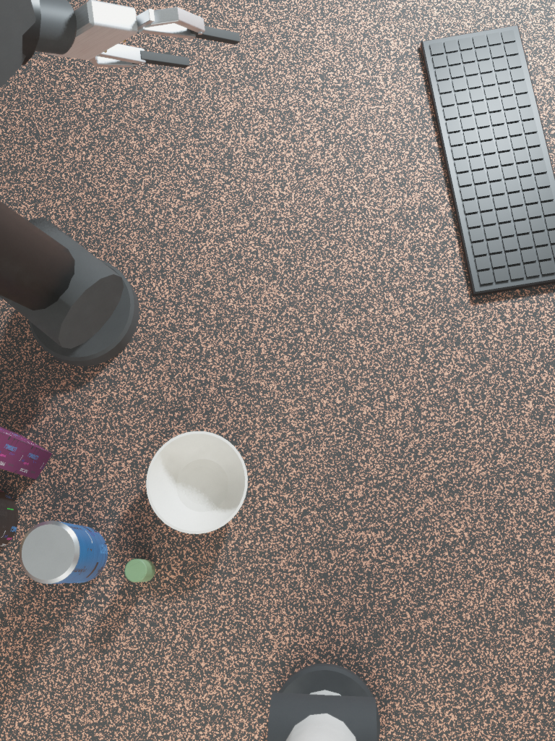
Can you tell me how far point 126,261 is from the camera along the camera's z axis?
1.115 m

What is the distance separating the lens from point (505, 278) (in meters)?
1.056

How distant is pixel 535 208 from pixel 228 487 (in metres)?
0.515

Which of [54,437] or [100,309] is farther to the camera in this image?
[54,437]

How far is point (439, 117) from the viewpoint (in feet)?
3.658

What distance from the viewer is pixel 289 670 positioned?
3.232ft

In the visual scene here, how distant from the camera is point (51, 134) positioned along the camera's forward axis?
1165 mm

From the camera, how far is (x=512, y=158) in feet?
3.581

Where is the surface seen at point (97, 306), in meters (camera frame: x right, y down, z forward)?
(-0.203, -0.072, 0.971)

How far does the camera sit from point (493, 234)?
1.070 meters

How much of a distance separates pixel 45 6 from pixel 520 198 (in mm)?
608

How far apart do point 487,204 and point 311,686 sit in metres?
0.615

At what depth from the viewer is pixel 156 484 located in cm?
101.8

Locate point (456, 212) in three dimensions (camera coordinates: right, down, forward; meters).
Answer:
(0.227, -0.200, 1.088)

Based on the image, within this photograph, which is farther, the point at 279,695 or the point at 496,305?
the point at 496,305

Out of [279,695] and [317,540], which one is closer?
[279,695]

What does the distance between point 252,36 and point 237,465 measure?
23.31 inches

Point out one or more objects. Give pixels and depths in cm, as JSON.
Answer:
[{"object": "keyboard", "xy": [494, 158], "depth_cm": 109.3}, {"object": "can", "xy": [62, 553], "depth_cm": 91.3}]
